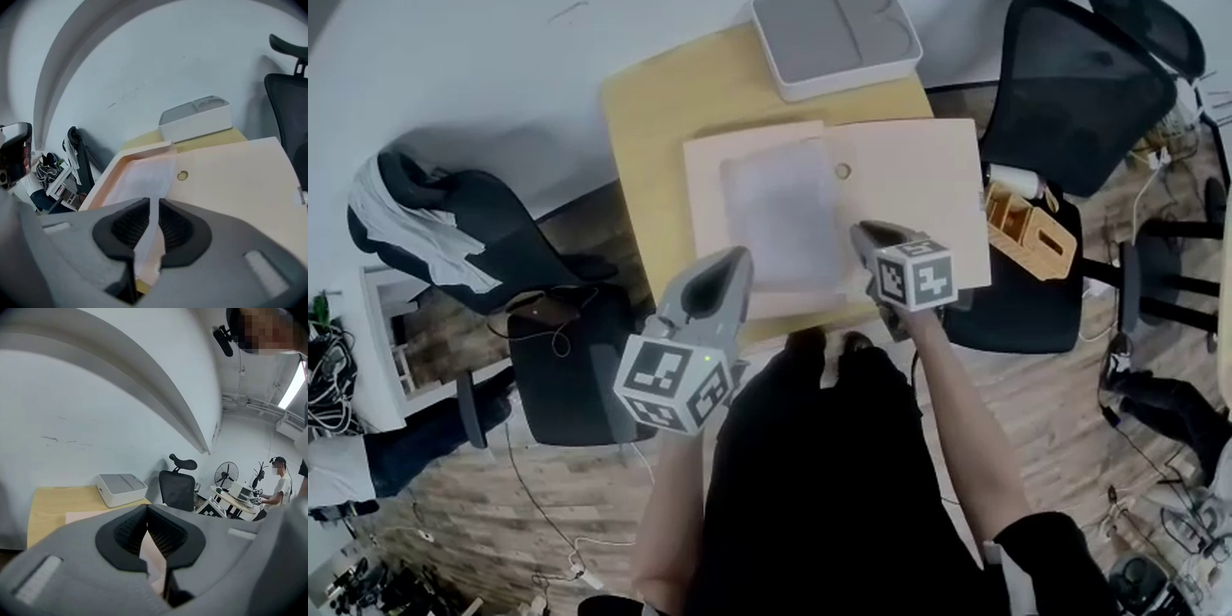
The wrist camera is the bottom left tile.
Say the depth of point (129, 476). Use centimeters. 65.7 centimeters
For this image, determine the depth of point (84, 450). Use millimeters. 403 millimeters
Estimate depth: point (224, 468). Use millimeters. 2415 millimeters
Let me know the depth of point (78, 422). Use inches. 13.1 inches
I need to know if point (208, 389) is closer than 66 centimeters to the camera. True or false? false
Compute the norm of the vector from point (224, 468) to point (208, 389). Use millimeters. 2319 millimeters
